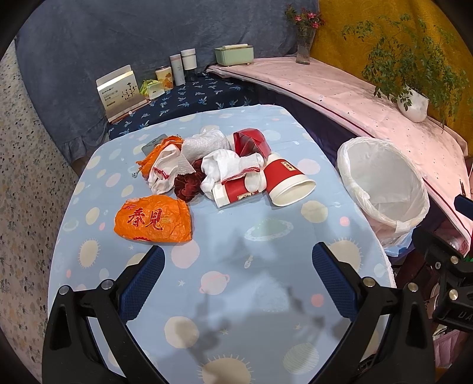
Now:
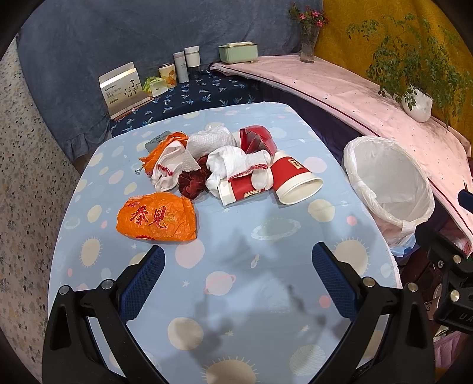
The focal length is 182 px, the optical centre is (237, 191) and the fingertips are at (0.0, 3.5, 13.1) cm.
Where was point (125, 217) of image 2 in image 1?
[122, 219]
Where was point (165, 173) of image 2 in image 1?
[161, 176]
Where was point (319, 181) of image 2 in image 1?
[312, 183]
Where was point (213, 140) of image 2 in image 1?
[207, 144]
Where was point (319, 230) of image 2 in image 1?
[311, 231]
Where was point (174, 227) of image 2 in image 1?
[170, 229]
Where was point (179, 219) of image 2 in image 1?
[174, 221]
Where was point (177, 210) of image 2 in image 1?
[173, 212]
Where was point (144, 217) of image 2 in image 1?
[141, 219]
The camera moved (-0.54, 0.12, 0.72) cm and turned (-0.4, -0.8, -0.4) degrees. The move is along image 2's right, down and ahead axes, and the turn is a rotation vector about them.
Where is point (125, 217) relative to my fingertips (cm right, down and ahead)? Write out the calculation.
Match in image 1: (122, 219)
Lens distortion: too large to triangulate
Depth by eye ~ 26.3 cm
Right of the camera ~ -18.8 cm
Down from the camera ~ 4.3 cm
Offset = (right, down, depth) - fingertips = (-18.8, 4.3, 26.3) - (0.0, 3.5, 13.1) = (-18.8, 0.8, 13.2) cm
Would the fingertips close on that exact spot? no
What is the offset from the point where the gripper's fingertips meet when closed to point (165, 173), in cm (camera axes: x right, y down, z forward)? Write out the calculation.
Match in image 1: (161, 176)
Lens distortion: small
Corrected for the turn = (161, 176) rotated by (0.4, 0.8, 0.4) degrees = (164, 174)
Parallax in x = 164 - 165 = -1 px, too small to triangulate
Depth by eye ~ 31.3 cm
Right of the camera ~ -13.1 cm
Down from the camera ~ -3.4 cm
Offset = (right, down, depth) - fingertips = (-13.1, -3.4, 31.3) - (0.0, 3.5, 13.1) = (-13.1, -6.9, 18.2) cm
Would the fingertips close on that exact spot? no
